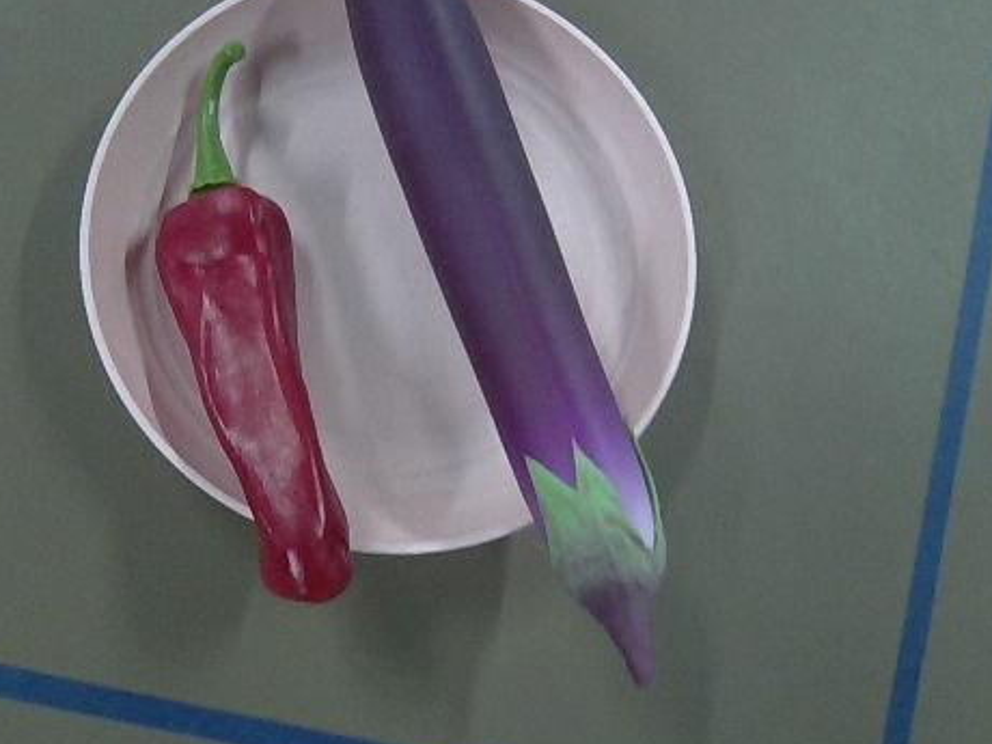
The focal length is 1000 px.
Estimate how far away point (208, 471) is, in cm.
31.1
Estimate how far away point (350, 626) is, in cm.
33.6
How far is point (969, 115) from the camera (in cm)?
39.2
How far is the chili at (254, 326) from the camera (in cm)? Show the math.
True size ≈ 3.5 cm
Edge pixels: (183, 340), (296, 318)
Size in the image = √((296 − 183)² + (340 − 318)²) = 115 px
Depth = focal length × true size ÷ size in the image = 1000 × 3.5 ÷ 115 = 30.4 cm
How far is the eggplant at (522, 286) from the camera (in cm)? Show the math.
True size ≈ 3.7 cm
Edge pixels: (451, 314), (567, 270)
Size in the image = √((567 − 451)² + (314 − 270)²) = 124 px
Depth = focal length × true size ÷ size in the image = 1000 × 3.7 ÷ 124 = 29.8 cm
